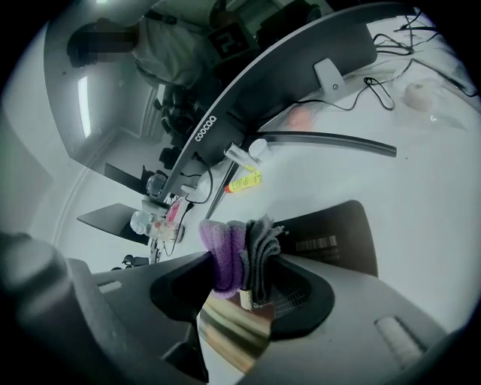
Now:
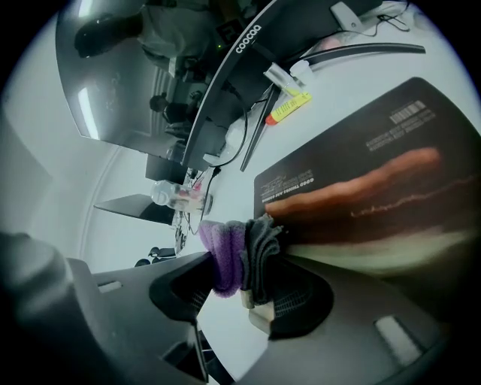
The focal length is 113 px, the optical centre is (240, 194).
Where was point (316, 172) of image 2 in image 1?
hidden
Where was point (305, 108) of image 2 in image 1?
[252, 192]
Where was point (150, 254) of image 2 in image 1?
[124, 262]
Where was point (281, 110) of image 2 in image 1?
[235, 186]
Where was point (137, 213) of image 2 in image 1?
[117, 231]
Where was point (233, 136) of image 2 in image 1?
[203, 186]
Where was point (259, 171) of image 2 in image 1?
hidden
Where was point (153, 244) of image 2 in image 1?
[127, 251]
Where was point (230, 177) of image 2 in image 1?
[198, 220]
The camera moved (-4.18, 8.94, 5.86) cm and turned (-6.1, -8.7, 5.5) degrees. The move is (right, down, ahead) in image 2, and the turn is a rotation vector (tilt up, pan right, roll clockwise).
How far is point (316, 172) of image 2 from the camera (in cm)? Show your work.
In image 1: hidden, so can't triangulate
Depth ~ 9.4 cm
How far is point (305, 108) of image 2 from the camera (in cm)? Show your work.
In image 1: (252, 192)
Lens distortion: too large to triangulate
Depth ~ 12.0 cm
